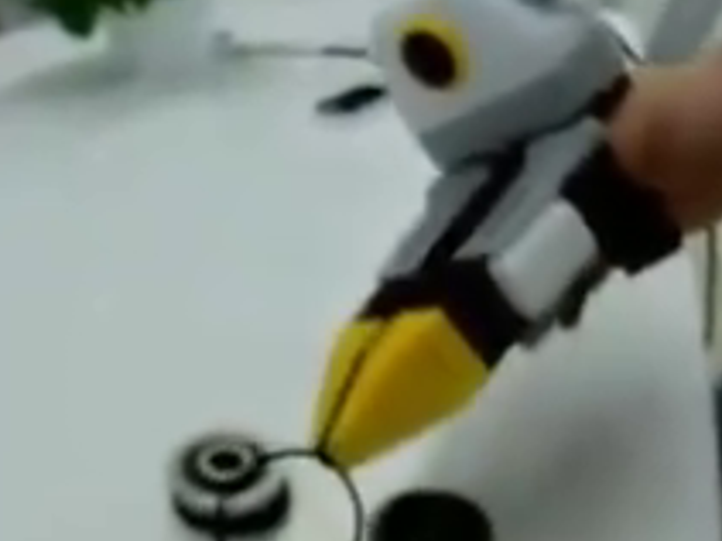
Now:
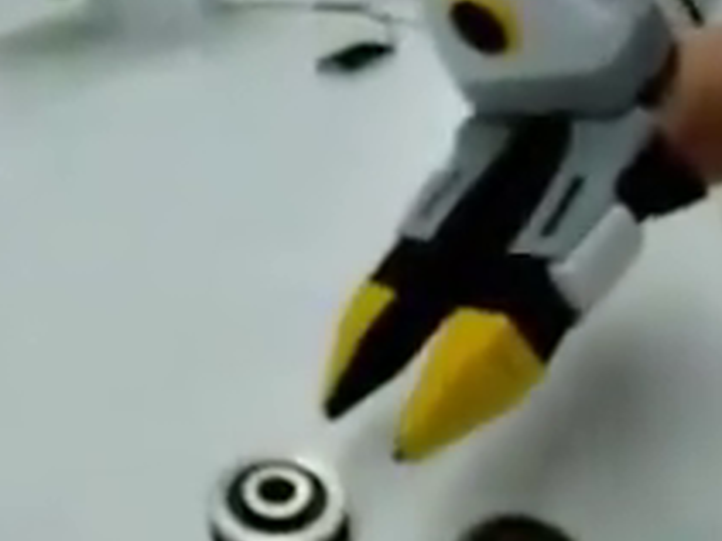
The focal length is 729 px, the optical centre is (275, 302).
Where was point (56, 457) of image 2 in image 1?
[48, 436]
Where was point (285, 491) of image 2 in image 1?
[232, 461]
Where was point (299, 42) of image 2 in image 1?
[300, 86]
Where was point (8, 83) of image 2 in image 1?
[30, 122]
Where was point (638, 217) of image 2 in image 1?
moved
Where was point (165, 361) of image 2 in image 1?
[150, 362]
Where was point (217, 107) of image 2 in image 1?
[220, 146]
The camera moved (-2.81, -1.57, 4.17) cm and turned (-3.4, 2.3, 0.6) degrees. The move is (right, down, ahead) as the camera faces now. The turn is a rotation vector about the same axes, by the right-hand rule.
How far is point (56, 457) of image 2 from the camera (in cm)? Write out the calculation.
Match in image 1: (48, 436)
Lens distortion: too large to triangulate
Depth ≈ 25.2 cm
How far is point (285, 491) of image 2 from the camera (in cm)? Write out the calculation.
Match in image 1: (232, 461)
Lens distortion: small
Without the rotation = (232, 461) rotated by (3.4, -2.3, -0.6) degrees = (205, 417)
Parallax in x = 205 - 285 = -80 px
Pixels from centre = 205 - 275 = -70 px
Depth = (focal length × move right - pixels from centre × move ahead) / parallax = (729 × (-2.81) - (-70) × 4.17) / (-80) = (-2048.49 - (-291.9)) / (-80) = -1756.59 / (-80) = 22.0 cm
